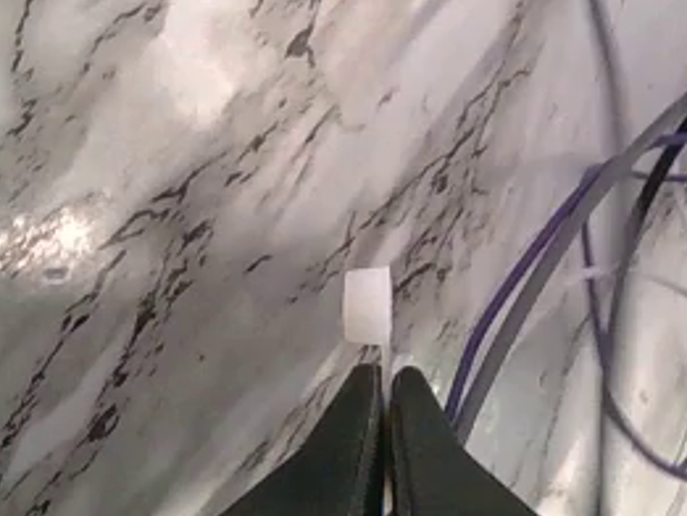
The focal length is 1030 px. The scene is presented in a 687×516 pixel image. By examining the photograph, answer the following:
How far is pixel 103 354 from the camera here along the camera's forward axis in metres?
0.12

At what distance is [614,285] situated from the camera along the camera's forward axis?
24.4 cm

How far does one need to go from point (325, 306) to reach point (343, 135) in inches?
1.01

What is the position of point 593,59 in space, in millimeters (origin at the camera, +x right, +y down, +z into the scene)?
(51, -40, 207)

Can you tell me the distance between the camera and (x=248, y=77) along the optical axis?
131 mm

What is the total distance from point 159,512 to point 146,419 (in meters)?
0.01

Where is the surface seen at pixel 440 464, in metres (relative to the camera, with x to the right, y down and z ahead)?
(0.010, 0.021, 0.102)

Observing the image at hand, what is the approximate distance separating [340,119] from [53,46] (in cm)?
4.9

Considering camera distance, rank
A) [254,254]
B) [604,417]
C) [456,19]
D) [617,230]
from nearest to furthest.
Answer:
1. [254,254]
2. [456,19]
3. [617,230]
4. [604,417]

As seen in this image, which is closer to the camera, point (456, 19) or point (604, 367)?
point (456, 19)

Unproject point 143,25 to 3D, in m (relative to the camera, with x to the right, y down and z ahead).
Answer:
(-0.022, -0.026, 0.116)

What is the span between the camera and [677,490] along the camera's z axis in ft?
1.08

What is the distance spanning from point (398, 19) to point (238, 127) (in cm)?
3.5

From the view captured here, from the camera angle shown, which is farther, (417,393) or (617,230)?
(617,230)

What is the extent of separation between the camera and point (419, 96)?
16.1cm

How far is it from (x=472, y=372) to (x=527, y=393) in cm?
2.8

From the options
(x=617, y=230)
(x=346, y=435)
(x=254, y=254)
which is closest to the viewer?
(x=346, y=435)

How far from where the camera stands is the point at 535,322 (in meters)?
0.21

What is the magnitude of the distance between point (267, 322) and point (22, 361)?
40mm

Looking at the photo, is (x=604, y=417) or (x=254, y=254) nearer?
(x=254, y=254)

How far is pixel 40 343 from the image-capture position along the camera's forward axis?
11.5 centimetres

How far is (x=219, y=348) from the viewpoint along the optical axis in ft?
0.46

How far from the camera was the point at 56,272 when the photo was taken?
11.5cm
